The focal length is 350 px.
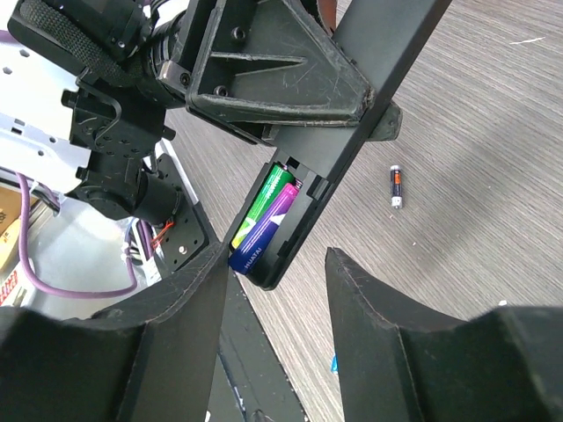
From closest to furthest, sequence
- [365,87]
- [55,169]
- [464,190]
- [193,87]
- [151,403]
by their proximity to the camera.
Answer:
1. [151,403]
2. [365,87]
3. [193,87]
4. [464,190]
5. [55,169]

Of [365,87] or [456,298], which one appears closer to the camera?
[365,87]

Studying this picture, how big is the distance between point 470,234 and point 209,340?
25.2 centimetres

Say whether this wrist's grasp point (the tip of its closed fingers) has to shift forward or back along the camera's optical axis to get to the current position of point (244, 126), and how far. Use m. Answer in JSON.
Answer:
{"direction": "forward", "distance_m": 0.028}

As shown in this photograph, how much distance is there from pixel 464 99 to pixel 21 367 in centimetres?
37.3

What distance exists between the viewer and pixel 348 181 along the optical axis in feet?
1.192

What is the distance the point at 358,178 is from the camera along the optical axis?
14.10 inches

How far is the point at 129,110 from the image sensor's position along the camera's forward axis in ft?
0.839

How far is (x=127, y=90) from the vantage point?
25.4 centimetres

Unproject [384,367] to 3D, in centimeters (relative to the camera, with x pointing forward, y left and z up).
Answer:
(6.4, -1.9, -2.9)

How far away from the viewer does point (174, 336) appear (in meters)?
0.075

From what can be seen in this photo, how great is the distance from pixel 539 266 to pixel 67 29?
34.7cm

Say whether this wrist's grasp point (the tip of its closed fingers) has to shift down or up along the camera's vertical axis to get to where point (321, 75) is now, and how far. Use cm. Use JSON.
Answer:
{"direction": "up", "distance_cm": 7.0}

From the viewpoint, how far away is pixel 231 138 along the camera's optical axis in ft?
1.593

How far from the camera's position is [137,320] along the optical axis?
67 millimetres

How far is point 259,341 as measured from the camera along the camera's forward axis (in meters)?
0.356

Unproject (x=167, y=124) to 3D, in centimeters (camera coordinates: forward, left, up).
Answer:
(58.6, 19.7, 14.7)

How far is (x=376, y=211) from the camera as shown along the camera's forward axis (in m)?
0.336

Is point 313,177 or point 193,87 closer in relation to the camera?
point 313,177

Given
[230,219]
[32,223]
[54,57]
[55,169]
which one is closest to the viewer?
[54,57]

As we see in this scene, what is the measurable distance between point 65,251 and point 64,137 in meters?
0.435

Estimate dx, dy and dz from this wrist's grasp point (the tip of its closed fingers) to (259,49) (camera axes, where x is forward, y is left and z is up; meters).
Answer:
(0.009, 0.008, 0.092)

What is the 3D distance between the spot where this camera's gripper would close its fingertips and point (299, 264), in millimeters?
217

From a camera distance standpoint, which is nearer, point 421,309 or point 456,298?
point 421,309

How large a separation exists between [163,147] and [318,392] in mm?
438

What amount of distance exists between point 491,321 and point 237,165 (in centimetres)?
43.6

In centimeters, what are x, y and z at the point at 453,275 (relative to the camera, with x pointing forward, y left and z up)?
(28.2, -14.1, -5.4)
